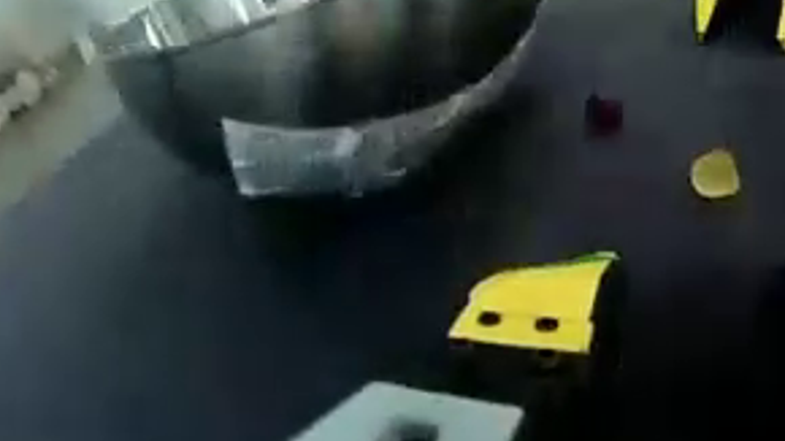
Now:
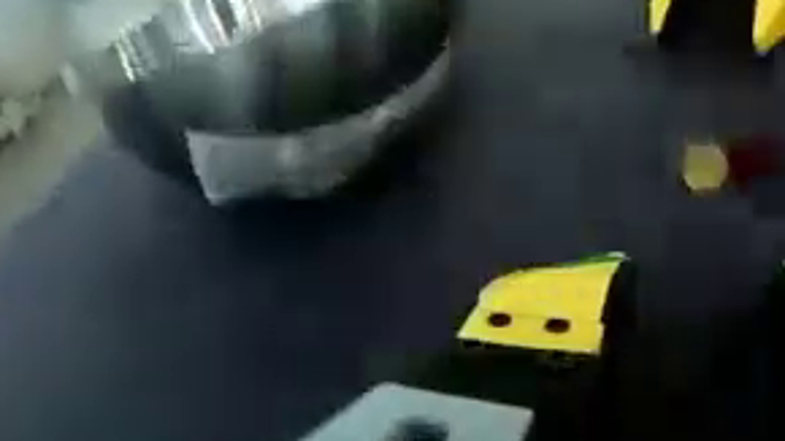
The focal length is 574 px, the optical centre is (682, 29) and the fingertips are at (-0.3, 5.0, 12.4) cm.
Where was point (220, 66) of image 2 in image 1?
[258, 39]
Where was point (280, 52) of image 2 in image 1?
[329, 27]
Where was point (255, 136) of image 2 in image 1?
[302, 126]
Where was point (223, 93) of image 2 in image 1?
[267, 69]
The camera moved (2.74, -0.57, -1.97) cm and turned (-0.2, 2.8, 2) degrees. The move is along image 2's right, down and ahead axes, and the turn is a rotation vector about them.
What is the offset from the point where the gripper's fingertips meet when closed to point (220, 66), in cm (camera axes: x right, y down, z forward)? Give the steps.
Same point in image 1: (258, 39)
Lens distortion: too large to triangulate
Estimated depth ≈ 13.1 cm
Right of the camera ≈ -13.9 cm
Down from the camera ≈ 1.1 cm
Offset = (right, down, depth) − fingertips = (-13.9, 1.1, 13.1) − (-0.3, 5.0, 12.4) = (-13.6, -3.9, 0.7) cm
Between the fingers? no
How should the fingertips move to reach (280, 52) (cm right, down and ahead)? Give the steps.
Same point in image 1: (329, 27)
Lens distortion: too large to triangulate
Estimated depth ≈ 14.3 cm
Right of the camera ≈ -12.2 cm
Down from the camera ≈ 0.7 cm
Offset = (right, down, depth) − fingertips = (-12.2, 0.7, 14.3) − (-0.3, 5.0, 12.4) = (-11.9, -4.3, 1.9) cm
Between the fingers? no
